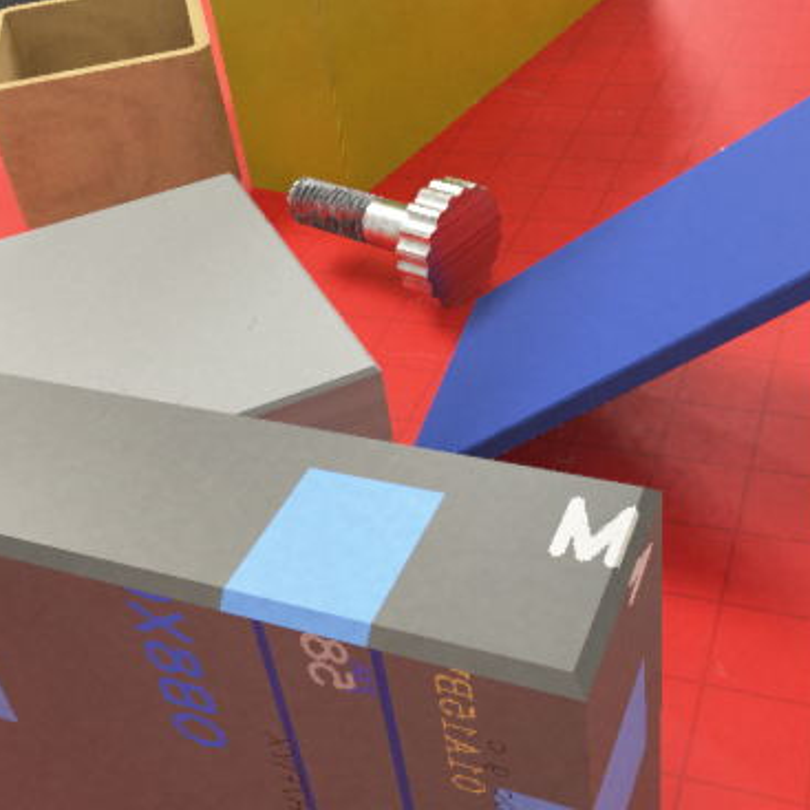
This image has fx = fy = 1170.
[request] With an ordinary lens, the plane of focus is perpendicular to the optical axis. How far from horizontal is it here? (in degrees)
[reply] approximately 53°
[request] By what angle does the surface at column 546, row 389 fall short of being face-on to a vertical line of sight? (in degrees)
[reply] approximately 35°
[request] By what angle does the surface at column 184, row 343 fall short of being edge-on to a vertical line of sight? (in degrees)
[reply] approximately 90°
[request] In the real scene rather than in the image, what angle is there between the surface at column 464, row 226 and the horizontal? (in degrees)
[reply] approximately 90°
